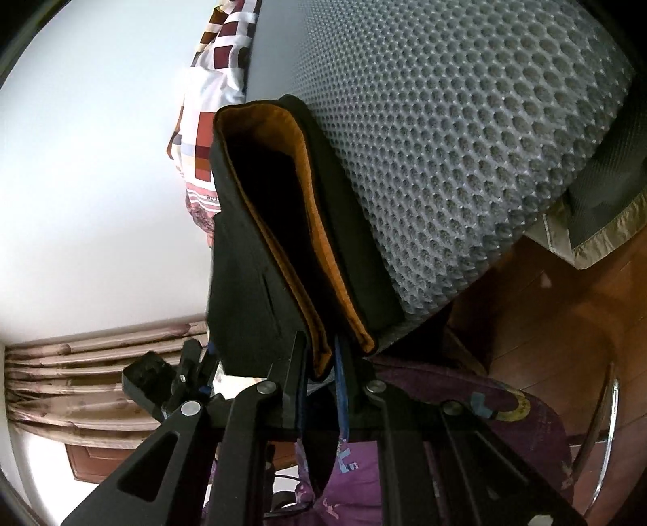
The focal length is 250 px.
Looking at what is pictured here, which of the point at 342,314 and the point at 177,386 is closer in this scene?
the point at 342,314

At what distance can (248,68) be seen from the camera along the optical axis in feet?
1.11

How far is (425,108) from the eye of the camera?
77mm

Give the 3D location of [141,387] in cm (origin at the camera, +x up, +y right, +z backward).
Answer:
(-13.5, -21.5, -21.7)

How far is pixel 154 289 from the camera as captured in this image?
3.280 ft

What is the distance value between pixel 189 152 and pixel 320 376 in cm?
54.2

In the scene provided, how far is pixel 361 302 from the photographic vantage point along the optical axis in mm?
114

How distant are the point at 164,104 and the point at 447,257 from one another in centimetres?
71.0

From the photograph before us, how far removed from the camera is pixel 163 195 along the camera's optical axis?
25.82 inches

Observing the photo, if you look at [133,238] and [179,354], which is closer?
[133,238]

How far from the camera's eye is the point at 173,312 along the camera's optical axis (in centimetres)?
122.9

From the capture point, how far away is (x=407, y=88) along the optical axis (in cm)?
8.1

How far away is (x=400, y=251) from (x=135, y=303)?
136.3 cm

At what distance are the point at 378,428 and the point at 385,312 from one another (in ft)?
0.19

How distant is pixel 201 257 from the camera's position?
0.97m

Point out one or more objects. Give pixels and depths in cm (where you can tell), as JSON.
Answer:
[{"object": "mattress", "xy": [465, 162], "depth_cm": 7.0}, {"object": "pleated curtain", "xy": [81, 384]}, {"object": "pants", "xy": [259, 242]}]

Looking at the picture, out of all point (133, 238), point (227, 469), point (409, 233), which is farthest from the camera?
point (133, 238)

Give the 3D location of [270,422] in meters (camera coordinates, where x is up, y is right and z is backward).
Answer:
(-0.045, -0.015, -0.064)
